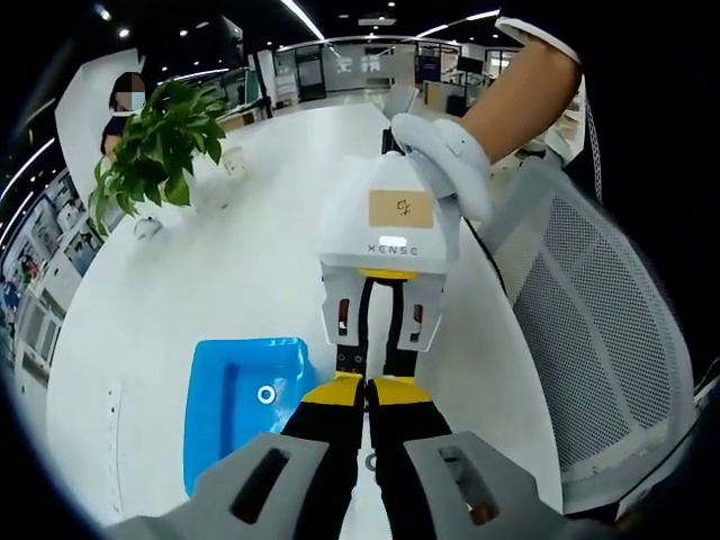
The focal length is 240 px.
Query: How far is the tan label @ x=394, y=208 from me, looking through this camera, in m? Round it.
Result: It's about 0.09m away.
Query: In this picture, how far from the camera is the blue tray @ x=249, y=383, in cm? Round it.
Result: The depth is 21cm.
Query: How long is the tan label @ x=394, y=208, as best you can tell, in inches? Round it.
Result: close to 1in
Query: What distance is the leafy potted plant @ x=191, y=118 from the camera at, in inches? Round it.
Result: About 12in from the camera.
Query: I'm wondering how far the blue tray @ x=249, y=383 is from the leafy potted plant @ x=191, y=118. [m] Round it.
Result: Straight line: 0.48m.
